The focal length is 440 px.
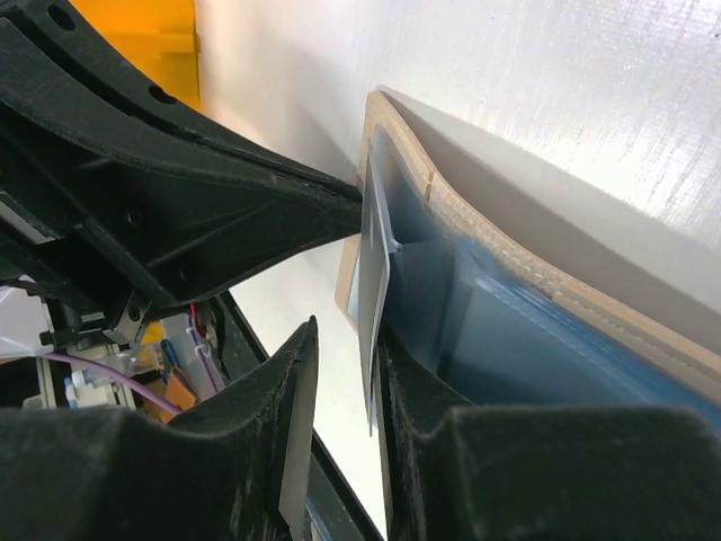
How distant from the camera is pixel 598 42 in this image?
92 mm

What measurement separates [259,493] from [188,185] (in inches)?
4.27

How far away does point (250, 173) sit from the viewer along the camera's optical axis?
146 millimetres

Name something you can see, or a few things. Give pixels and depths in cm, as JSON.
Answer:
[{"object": "card holder", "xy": [541, 327], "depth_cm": 8.7}]

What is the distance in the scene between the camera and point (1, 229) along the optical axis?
0.419 ft

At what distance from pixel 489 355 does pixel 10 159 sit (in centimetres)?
13.6

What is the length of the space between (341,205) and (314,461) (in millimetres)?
220

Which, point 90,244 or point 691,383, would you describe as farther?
point 90,244

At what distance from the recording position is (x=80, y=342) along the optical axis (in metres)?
0.428

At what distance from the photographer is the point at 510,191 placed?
0.118 meters

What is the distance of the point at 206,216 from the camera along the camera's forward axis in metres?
0.157

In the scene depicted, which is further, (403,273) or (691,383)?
(403,273)

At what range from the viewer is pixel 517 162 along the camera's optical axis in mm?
115

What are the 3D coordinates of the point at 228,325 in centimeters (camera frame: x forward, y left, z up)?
(43.0, 13.2, -5.1)

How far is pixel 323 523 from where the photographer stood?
0.333m

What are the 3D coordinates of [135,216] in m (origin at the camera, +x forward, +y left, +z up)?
(0.149, 0.077, 0.019)

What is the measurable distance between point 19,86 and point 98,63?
1.13 inches
